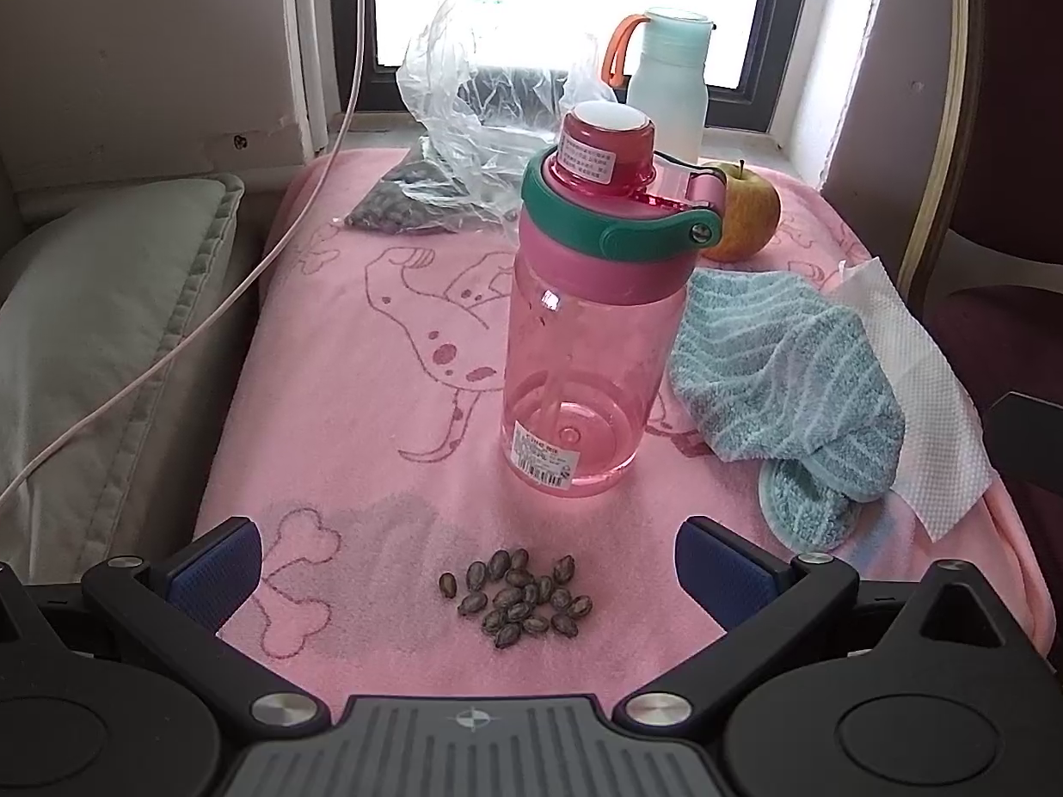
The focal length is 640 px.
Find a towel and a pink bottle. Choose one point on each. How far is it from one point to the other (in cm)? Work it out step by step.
Towel: pixel (775, 372), depth ≈ 30.6 cm
Pink bottle: pixel (617, 221), depth ≈ 19.9 cm
Offset in the image plane ≈ 12.0 cm
Depth offset = 30.6 − 19.9 = 10.7 cm
Straight-line distance = √(offset in the image plane² + depth offset²) = √(12.0² + 10.7²) = 16.1 cm
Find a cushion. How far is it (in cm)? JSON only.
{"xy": [1014, 349], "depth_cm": 41.0}
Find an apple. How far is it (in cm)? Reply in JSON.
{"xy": [751, 198], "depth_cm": 42.2}
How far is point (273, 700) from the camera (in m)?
0.061
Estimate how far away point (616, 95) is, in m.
0.449
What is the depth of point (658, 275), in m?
0.213
